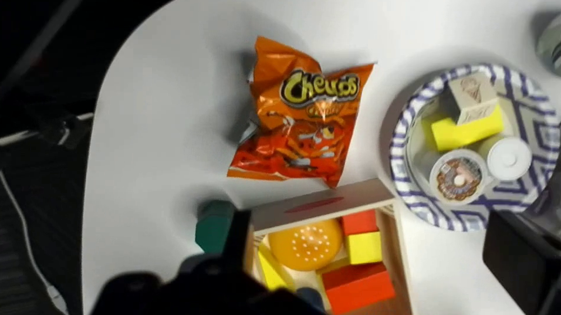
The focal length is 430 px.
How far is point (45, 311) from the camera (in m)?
1.138
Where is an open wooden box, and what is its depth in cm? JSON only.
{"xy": [319, 204], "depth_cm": 38.7}
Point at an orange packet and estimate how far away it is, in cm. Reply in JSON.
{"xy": [307, 117], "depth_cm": 35.7}
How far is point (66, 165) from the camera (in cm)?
103.0
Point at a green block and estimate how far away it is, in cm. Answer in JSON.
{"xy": [213, 225], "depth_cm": 38.3}
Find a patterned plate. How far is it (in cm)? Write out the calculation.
Location: (538, 146)
Edge pixels: (388, 155), (559, 139)
Apparent size = sqrt((559 - 388)^2 + (155 - 139)^2) = 172 px
Actual size ≈ 16.0 cm
Distance from the camera = focal length * actual size / apparent size = 430 * 16.0 / 172 = 40.0 cm
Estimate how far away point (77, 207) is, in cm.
105.9
